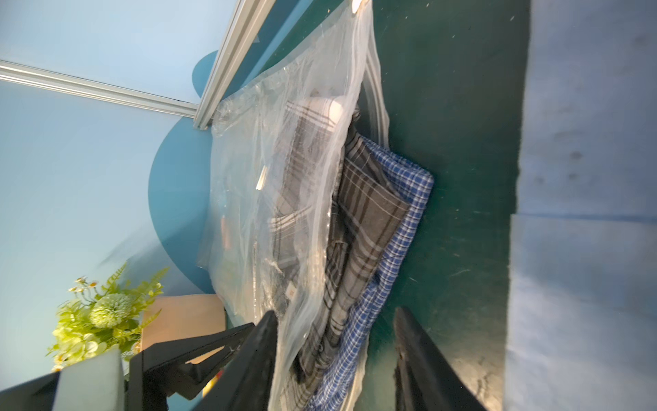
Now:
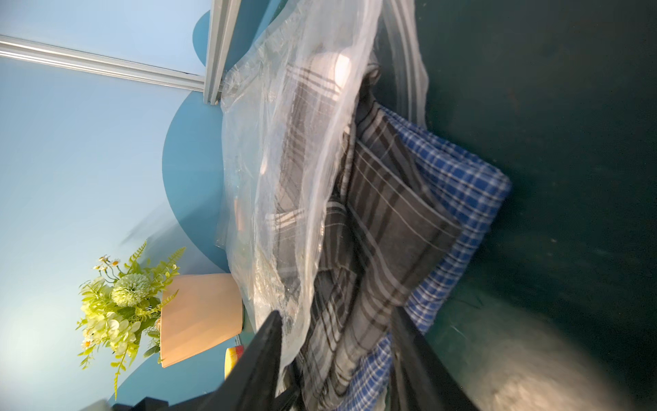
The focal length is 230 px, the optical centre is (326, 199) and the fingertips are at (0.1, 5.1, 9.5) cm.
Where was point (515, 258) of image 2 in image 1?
[440, 224]
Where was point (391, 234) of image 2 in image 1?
[369, 214]
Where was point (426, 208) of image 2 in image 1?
[389, 194]
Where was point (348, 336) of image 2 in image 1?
[341, 292]
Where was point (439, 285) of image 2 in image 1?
[399, 246]
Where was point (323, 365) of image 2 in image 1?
[321, 323]
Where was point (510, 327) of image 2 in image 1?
[440, 268]
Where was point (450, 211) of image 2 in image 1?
[403, 196]
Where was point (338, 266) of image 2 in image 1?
[334, 242]
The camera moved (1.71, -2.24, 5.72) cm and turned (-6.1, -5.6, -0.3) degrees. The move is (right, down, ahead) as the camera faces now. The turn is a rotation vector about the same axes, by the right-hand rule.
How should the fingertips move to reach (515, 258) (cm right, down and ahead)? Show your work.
Same point in image 1: (440, 224)
Lens distortion: small
With the camera's turn undone = (440, 224) rotated by (6.1, 5.6, 0.3) degrees = (469, 201)
Disparity in y = 201 − 258 = -57 px
Pixels from centre = 201 − 199 = 2 px
Depth = (focal length × move down − pixels from centre × move ahead) / disparity = (230 × (-2.24) − 2 × 5.72) / (-57) = (-515.2 − 11.44) / (-57) = -526.64 / (-57) = 9.2 cm
Right of the camera ≈ 7.6 cm
Down from the camera ≈ 2.2 cm
From the fingertips = (right, down, depth) − fingertips = (7.6, 2.2, 9.2) − (0.1, 5.1, 9.5) = (7.5, -2.9, -0.3) cm
Between the fingers? no
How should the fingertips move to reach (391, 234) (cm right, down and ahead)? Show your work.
Same point in image 1: (369, 214)
Lens distortion: small
With the camera's turn undone = (369, 214) rotated by (6.1, 5.6, 0.3) degrees = (393, 190)
Disparity in y = 190 − 234 = -44 px
Pixels from centre = 190 − 199 = -9 px
Depth = (focal length × move down − pixels from centre × move ahead) / disparity = (230 × (-2.24) − (-9) × 5.72) / (-44) = (-515.2 − (-51.48)) / (-44) = -463.72 / (-44) = 10.5 cm
Right of the camera = (x − centre x) × depth / focal length = (391 − 326) × 10.5 / 230 = 3.0 cm
Down from the camera = (y − centre y) × depth / focal length = (234 − 199) × 10.5 / 230 = 1.6 cm
From the fingertips = (right, down, depth) − fingertips = (3.0, 1.6, 10.5) − (0.1, 5.1, 9.5) = (2.9, -3.5, 1.0) cm
Between the fingers? no
